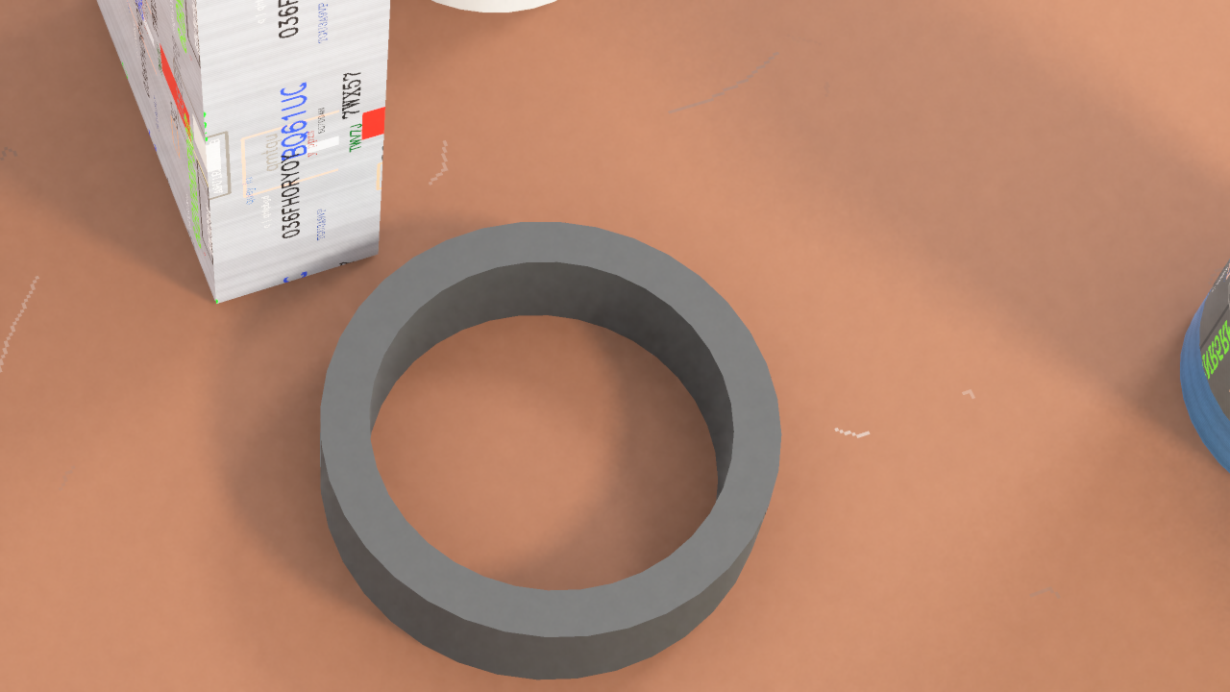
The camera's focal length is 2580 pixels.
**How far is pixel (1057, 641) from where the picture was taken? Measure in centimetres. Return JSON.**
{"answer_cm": 55.1}

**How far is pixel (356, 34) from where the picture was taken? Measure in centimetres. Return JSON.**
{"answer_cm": 49.7}

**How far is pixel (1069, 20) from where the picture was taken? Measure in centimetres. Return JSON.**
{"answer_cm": 62.8}

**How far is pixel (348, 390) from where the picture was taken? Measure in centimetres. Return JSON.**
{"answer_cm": 53.4}

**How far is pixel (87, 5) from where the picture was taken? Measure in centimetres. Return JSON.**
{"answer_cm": 60.1}

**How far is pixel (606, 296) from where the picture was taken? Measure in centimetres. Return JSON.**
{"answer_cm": 56.3}

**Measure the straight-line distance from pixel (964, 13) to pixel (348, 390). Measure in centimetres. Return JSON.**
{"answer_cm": 19.0}

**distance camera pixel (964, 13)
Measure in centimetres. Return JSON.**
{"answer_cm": 62.6}

